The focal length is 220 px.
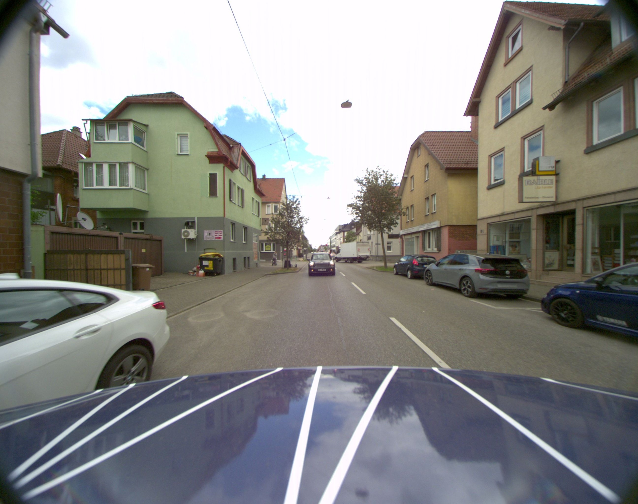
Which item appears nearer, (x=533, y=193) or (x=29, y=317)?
(x=29, y=317)

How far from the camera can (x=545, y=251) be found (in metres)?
9.52

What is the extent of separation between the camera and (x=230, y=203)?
1631 cm

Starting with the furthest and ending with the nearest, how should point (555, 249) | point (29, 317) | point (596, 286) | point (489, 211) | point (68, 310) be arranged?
point (489, 211) → point (555, 249) → point (596, 286) → point (68, 310) → point (29, 317)

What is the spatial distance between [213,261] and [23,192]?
9350 mm

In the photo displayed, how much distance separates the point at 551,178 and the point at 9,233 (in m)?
16.1

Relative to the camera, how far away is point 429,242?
20.1 metres

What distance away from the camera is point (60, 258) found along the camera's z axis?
25.2 feet

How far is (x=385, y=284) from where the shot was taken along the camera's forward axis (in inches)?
445

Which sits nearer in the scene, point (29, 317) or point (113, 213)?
point (29, 317)

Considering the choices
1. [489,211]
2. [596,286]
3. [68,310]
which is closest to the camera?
[68,310]

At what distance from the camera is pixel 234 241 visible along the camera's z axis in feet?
57.2

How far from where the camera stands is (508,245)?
11.9m

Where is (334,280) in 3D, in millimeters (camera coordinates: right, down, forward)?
(810, 1486, 12930)

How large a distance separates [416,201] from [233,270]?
17678 millimetres

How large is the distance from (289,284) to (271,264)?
1755cm

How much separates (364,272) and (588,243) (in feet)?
39.1

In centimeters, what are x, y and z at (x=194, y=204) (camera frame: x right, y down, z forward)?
(-848, -338, 1511)

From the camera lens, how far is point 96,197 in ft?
45.3

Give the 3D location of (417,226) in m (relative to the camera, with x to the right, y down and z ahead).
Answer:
(9.03, -2.56, 20.72)

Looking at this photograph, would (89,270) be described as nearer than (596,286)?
No

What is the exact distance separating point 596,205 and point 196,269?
18920mm

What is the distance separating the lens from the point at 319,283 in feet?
38.7
